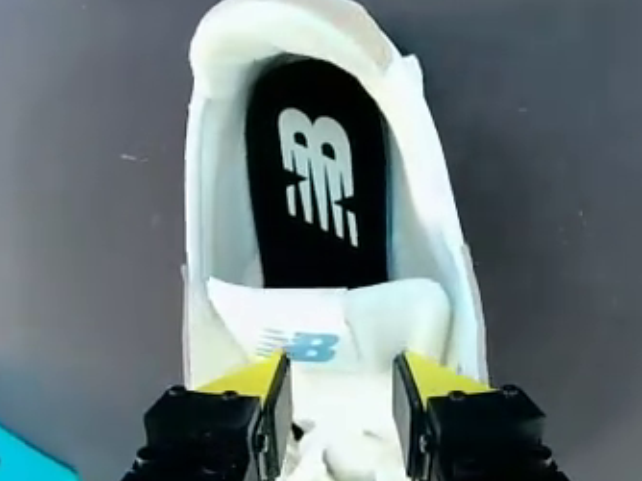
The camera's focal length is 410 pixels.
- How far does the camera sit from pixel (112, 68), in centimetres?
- 21.6cm
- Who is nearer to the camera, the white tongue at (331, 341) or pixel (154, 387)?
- the white tongue at (331, 341)
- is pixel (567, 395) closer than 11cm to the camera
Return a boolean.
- false
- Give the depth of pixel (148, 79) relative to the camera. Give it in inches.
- 8.4in
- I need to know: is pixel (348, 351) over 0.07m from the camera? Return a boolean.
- true
